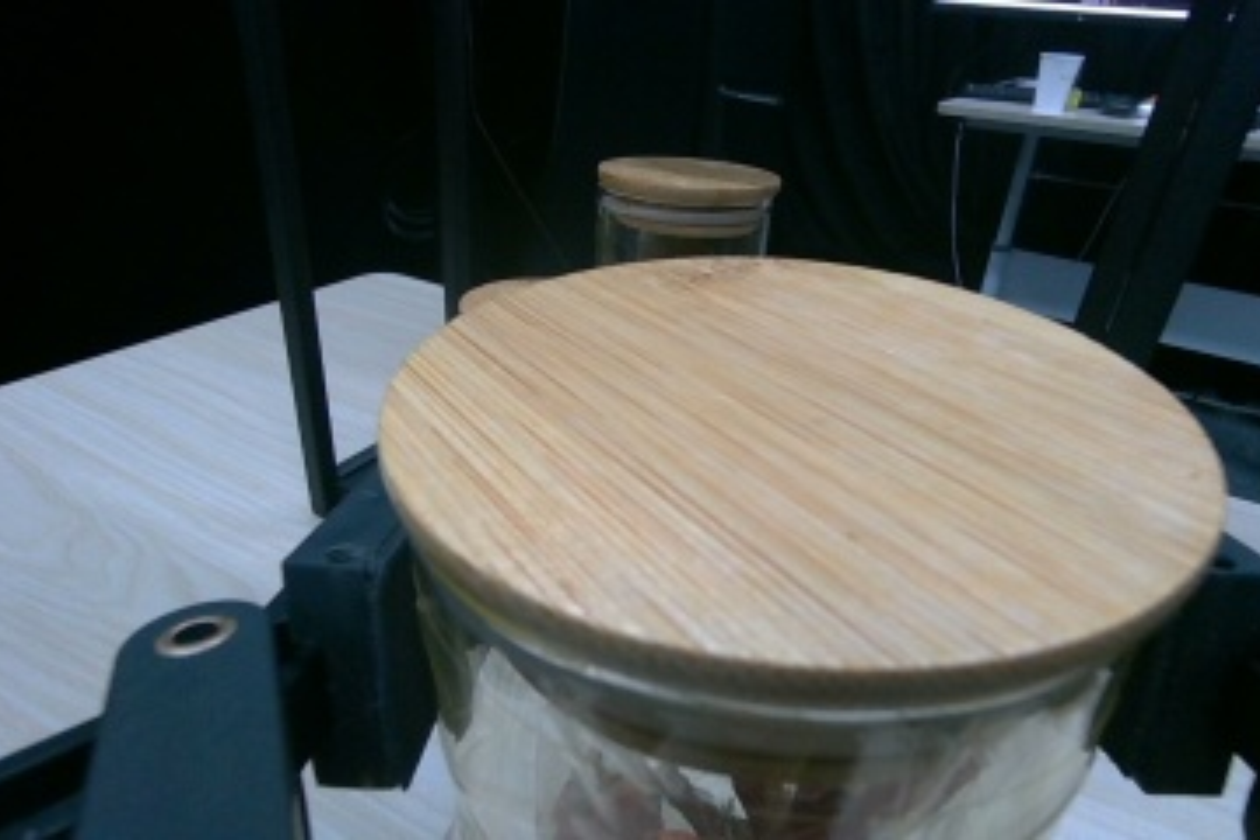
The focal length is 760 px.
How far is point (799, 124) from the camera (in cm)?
202.3
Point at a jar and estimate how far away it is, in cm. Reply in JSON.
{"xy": [684, 204], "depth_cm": 25.8}
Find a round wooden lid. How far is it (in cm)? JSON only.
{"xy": [782, 481], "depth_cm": 6.3}
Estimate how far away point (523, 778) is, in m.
0.062
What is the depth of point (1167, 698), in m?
0.072
